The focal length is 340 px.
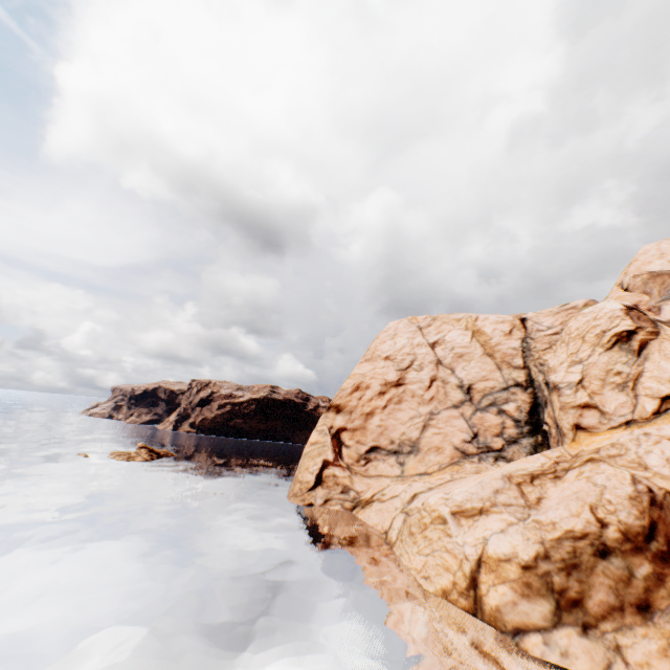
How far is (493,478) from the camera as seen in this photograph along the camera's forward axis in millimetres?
23875

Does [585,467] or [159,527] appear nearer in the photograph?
[585,467]

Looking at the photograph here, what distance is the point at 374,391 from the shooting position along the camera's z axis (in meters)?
50.1

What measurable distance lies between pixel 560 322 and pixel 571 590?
3352 cm

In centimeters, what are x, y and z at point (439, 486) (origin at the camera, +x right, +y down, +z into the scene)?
(963, 1398, 3097)

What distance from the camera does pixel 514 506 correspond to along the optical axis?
21.5m

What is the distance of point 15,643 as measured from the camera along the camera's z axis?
12938mm

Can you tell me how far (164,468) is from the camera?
151 feet

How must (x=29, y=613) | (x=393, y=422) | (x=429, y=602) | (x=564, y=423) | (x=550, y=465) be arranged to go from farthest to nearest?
(x=393, y=422) > (x=564, y=423) > (x=550, y=465) > (x=429, y=602) > (x=29, y=613)

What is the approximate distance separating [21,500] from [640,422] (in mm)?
50253

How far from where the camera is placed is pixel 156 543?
22.8 metres

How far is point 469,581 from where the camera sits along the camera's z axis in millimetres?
18922

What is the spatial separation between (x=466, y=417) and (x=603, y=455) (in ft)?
69.8

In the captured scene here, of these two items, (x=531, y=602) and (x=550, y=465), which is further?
(x=550, y=465)

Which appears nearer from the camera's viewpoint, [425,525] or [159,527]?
[425,525]

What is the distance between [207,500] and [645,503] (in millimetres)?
33915

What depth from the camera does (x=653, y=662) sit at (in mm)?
14062

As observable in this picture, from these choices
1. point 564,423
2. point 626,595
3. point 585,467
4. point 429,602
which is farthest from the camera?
point 564,423

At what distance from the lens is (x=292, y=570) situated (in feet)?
69.1

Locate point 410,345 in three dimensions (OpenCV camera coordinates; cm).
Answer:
(1216, 176, 5369)

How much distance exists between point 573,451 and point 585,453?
2294 millimetres

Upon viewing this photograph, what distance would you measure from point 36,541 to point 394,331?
48265mm

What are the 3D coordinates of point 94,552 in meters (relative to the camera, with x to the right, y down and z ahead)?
(-14.87, 13.44, 20.73)
